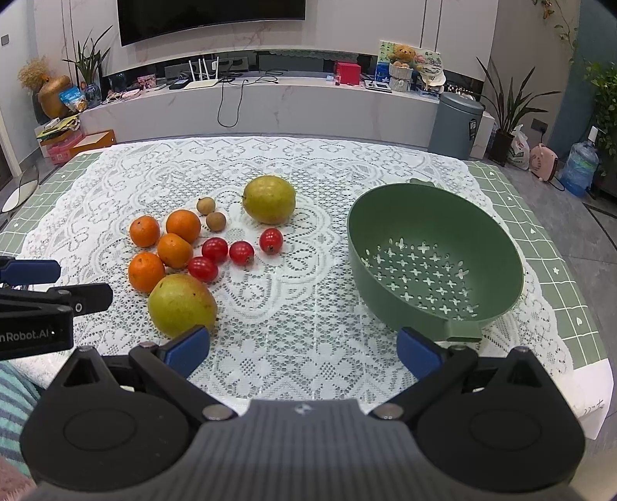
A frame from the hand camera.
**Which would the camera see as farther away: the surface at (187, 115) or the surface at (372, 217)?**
surface at (187, 115)

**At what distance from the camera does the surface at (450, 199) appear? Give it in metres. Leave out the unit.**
0.328

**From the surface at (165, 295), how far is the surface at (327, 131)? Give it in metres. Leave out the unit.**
1.537

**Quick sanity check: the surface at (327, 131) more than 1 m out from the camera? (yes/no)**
Yes

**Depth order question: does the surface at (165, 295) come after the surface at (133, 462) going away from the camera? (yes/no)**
Yes

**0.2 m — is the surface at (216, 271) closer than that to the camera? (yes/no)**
No

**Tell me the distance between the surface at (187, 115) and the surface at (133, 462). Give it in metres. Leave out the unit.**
1.831

